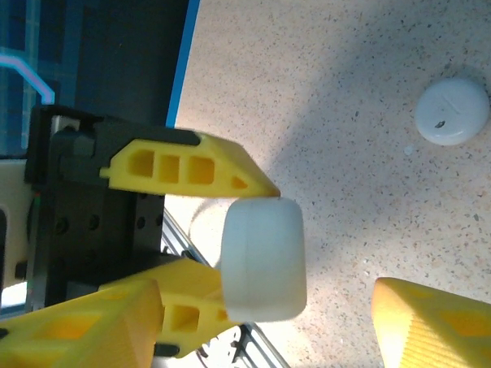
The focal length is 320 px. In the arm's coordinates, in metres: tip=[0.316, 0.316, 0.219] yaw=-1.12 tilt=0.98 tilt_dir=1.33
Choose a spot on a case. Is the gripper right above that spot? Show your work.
Case: pixel (264, 258)
Where the gripper would land: (484, 239)
Gap right in the image ≈ -0.009 m
Gap up in the image ≈ 0.008 m, after correcting for the viewing angle (in raw pixels, the point is below the landing spot)
Image right, in the arm's axes = (cos(yaw), sin(yaw)) = (cos(-1.12), sin(-1.12)) = (0.436, -0.900)
Image up, in the arm's axes = (-sin(yaw), cos(yaw)) = (0.900, 0.436)
Move = gap right × image right + gap up × image up = -0.009 × (0.436, -0.900) + 0.008 × (0.900, 0.436) = (0.003, 0.012) m
New position = tip + move = (0.316, 0.316) + (0.003, 0.012) = (0.319, 0.328) m
Distance to move = √(0.003² + 0.012²) = 0.012 m
Lined up (within 0.02 m)? 0.012 < 0.02, so yes
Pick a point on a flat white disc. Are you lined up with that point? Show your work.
Flat white disc: pixel (452, 110)
Where the gripper would land: (484, 239)
Gap right in the image ≈ -0.007 m
Gap up in the image ≈ 0.092 m
Image right, in the arm's axes = (cos(yaw), sin(yaw)) = (cos(-1.12), sin(-1.12)) = (0.436, -0.900)
Image up, in the arm's axes = (-sin(yaw), cos(yaw)) = (0.900, 0.436)
Move = gap right × image right + gap up × image up = -0.007 × (0.436, -0.900) + 0.092 × (0.900, 0.436) = (0.080, 0.046) m
New position = tip + move = (0.316, 0.316) + (0.080, 0.046) = (0.396, 0.362) m
Distance to move = √(0.080² + 0.046²) = 0.092 m
Lined up (within 0.02 m)? 0.092 ≥ 0.02, so no
